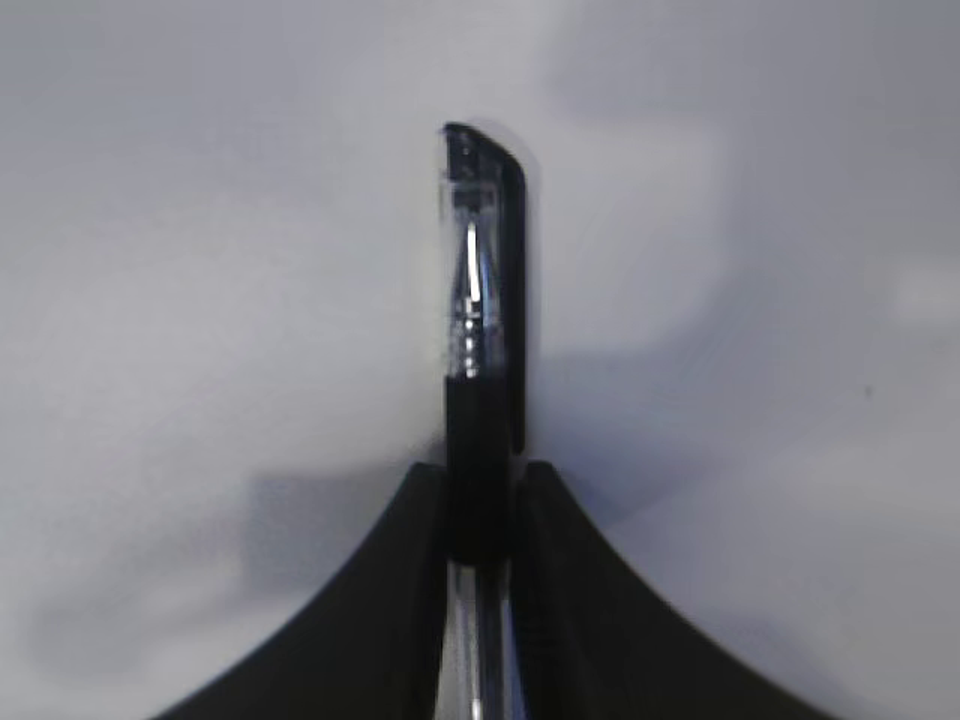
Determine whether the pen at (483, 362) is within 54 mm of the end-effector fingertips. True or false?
true
